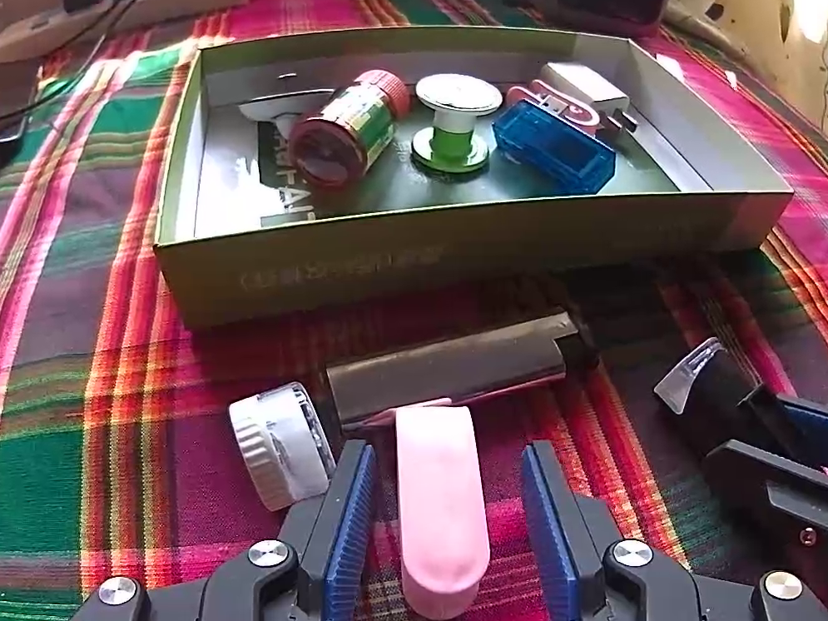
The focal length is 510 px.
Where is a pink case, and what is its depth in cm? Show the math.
Position in the image: (443, 508)
Edges: (398, 513), (485, 509)
Size in the image = √((485 - 398)² + (513 - 509)²) = 87 px
Physical size ≈ 1.8 cm
Depth = focal length × physical size / size in the image = 510 × 1.8 / 87 = 10.6 cm
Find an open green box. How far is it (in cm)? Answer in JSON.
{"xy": [447, 258], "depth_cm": 15.3}
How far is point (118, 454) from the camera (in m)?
0.118
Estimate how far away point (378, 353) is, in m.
0.140
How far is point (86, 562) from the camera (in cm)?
9.9
